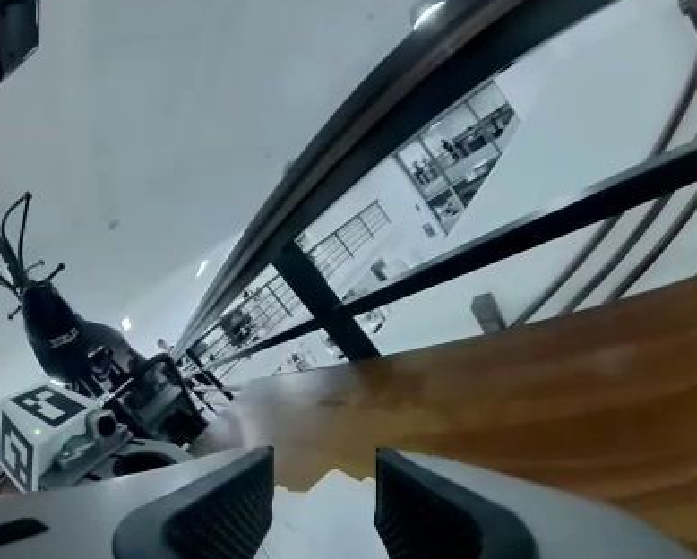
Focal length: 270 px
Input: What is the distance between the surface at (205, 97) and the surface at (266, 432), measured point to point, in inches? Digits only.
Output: 163.1
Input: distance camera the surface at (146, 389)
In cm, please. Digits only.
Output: 87.6
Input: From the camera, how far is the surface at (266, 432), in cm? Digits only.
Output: 37.6
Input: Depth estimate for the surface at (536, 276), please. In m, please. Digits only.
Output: 1.639
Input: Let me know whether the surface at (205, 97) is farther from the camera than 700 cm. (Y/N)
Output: N
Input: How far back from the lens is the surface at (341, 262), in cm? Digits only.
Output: 642.8
